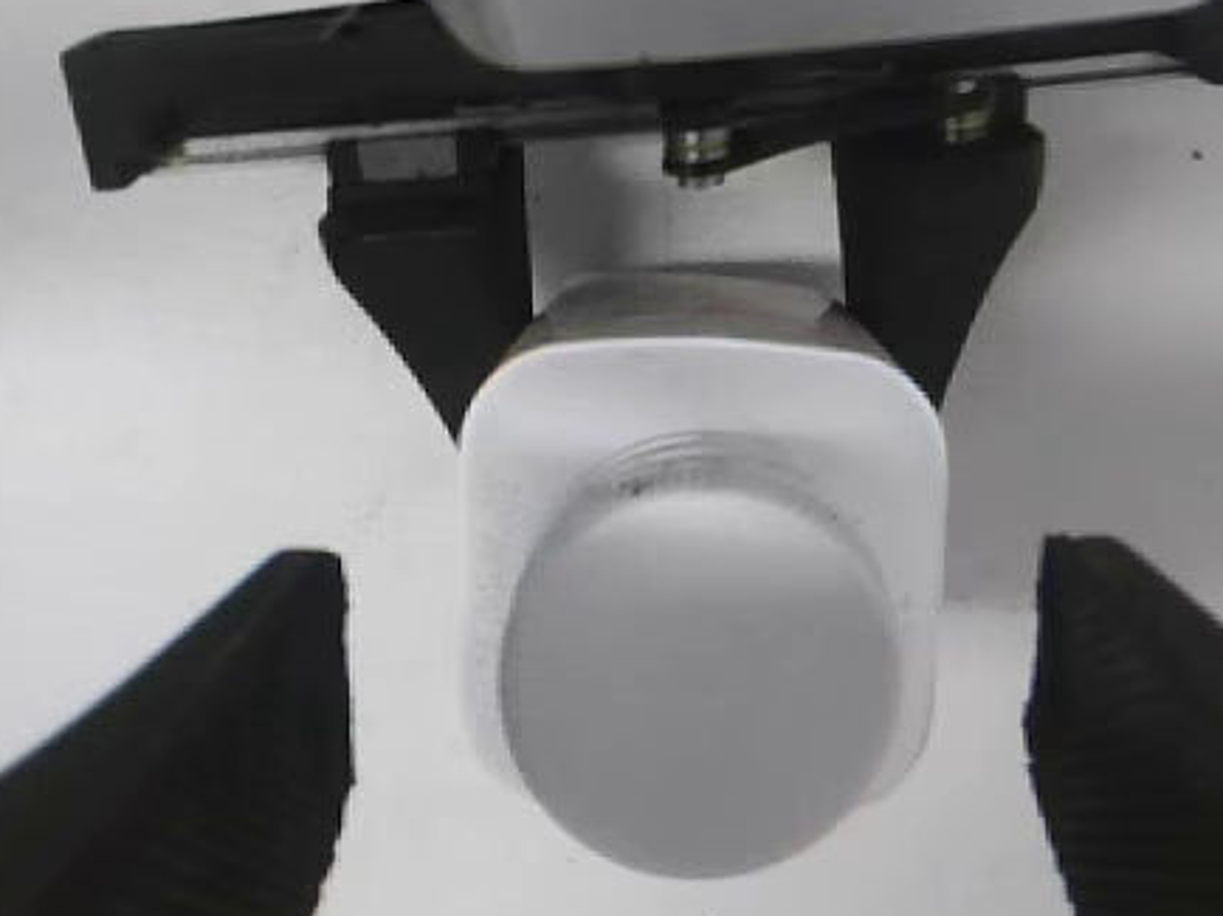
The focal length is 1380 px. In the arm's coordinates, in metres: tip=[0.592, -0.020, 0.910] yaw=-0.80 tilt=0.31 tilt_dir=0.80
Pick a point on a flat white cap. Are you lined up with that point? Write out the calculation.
Flat white cap: at (694, 683)
Going straight down, the gripper lands at: (694, 629)
Error right in the picture ≈ 0.000 m
Error up in the picture ≈ -0.006 m
Picture right, in the arm's axes = (cos(yaw), sin(yaw)) = (cos(-0.80), sin(-0.80)) = (0.697, -0.717)
Picture up, in the arm's axes = (-sin(yaw), cos(yaw)) = (0.717, 0.697)
Move = error right × picture right + error up × picture up = 0.000 × (0.697, -0.717) + (-0.006) × (0.717, 0.697) = (-0.004, -0.004) m
Goal = tip + move = (0.592, -0.020) + (-0.004, -0.004) = (0.588, -0.024) m
Distance to move = √((-0.004)² + (-0.004)²) = 0.006 m
Lined up (within 0.02 m)? 0.006 < 0.02, so yes
